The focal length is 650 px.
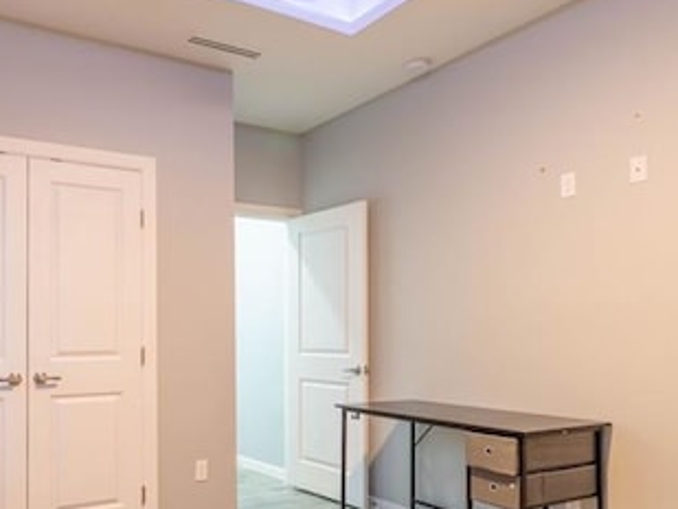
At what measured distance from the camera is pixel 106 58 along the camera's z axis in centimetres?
350

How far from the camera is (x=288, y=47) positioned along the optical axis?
372 cm

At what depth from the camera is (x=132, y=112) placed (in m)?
3.57

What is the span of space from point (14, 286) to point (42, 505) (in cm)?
112

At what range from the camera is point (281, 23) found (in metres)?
3.46

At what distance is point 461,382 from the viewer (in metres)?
3.86

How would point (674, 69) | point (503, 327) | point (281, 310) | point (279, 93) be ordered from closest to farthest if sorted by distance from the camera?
1. point (674, 69)
2. point (503, 327)
3. point (279, 93)
4. point (281, 310)

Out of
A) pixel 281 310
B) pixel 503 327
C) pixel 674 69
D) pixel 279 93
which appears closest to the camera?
pixel 674 69

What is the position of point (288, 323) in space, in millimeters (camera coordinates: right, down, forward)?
(-402, 534, 4983)

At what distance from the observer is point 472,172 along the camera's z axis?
154 inches

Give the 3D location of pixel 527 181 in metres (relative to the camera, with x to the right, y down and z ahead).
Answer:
(0.93, -0.36, 3.63)

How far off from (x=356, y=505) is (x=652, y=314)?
2249 mm

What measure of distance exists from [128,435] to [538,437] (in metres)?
2.03

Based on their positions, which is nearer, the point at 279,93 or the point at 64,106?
the point at 64,106

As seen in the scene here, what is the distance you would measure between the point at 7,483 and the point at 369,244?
2678mm

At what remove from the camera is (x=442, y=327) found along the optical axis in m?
4.00

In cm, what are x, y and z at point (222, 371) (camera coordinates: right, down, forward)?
(-69, 69, 376)

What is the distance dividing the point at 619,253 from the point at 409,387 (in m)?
1.51

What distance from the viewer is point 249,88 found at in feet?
13.9

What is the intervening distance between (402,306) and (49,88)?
8.02 ft

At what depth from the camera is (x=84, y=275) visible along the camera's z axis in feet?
10.8

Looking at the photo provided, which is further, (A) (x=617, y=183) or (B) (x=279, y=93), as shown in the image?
(B) (x=279, y=93)

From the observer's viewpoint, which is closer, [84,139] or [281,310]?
[84,139]
